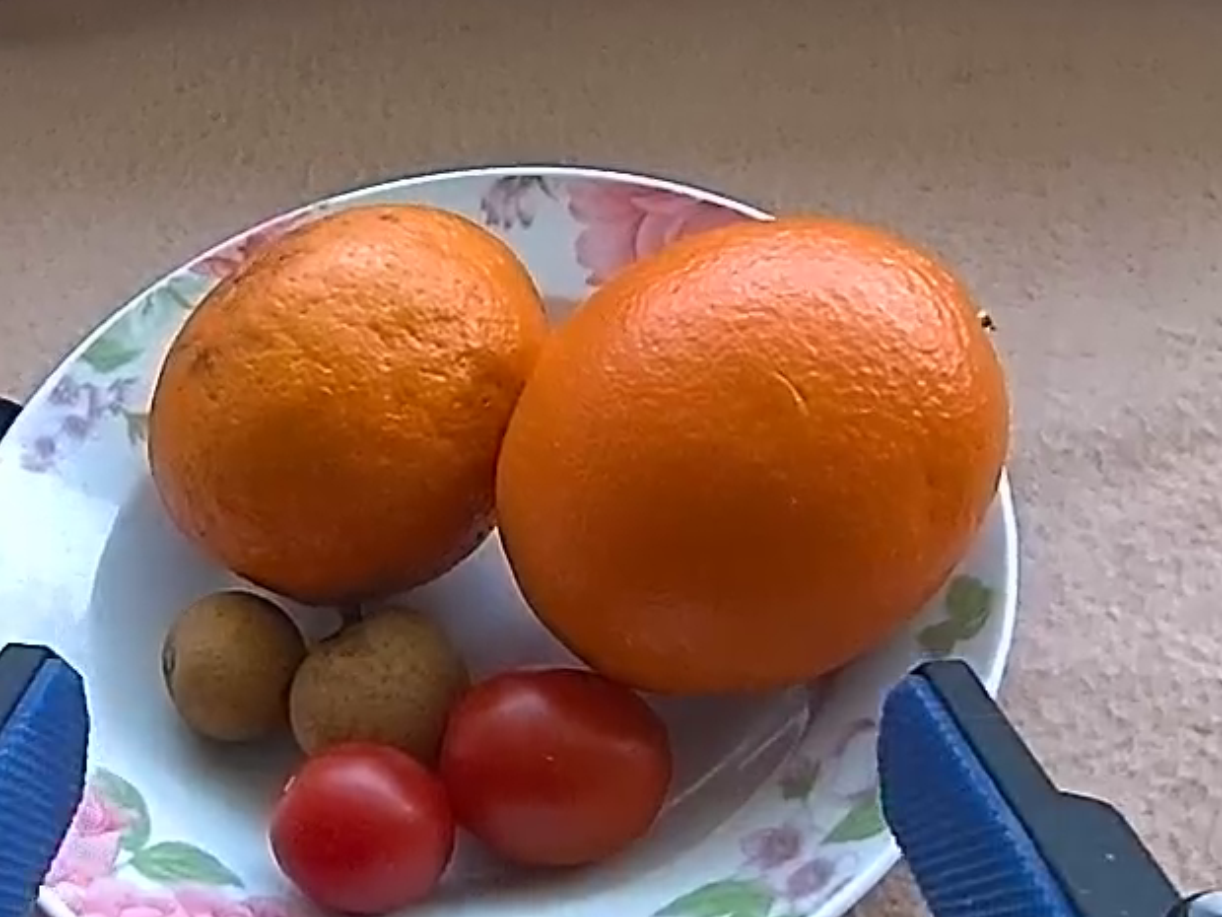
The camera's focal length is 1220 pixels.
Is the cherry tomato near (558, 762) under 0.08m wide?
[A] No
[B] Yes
B
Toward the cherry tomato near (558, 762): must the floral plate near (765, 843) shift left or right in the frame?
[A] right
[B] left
B
